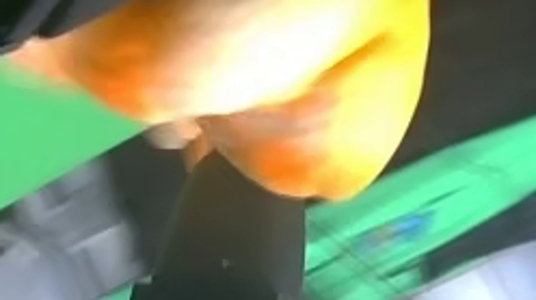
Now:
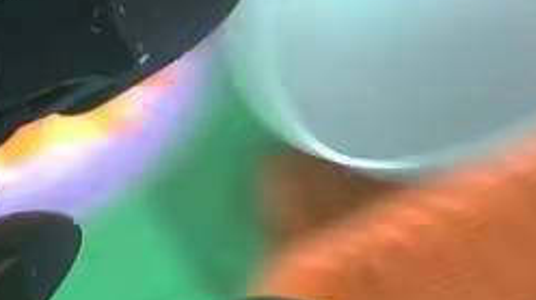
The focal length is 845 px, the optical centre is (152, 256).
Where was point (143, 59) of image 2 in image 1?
on the gripper
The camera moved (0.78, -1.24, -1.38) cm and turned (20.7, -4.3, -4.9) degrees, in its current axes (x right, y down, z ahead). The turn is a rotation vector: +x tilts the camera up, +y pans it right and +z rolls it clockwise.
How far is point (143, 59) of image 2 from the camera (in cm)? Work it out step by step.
In image 1: it moves with the camera, so can't triangulate
Depth by eye ≈ 9.1 cm
